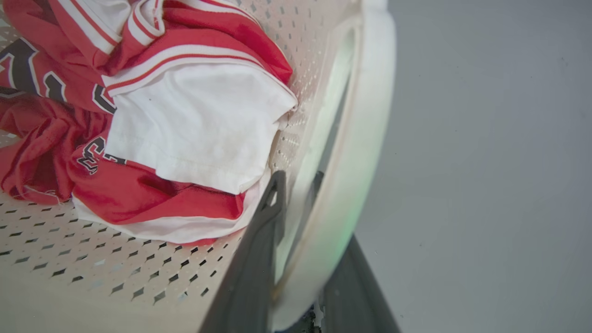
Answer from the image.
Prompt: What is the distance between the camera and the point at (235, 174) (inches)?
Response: 8 inches

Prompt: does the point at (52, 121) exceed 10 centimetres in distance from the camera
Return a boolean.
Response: True

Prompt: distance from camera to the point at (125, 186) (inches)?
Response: 8 inches

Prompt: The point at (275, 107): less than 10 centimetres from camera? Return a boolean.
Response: False

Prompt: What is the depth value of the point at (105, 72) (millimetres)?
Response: 199 millimetres

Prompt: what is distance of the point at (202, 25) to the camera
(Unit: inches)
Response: 8 inches

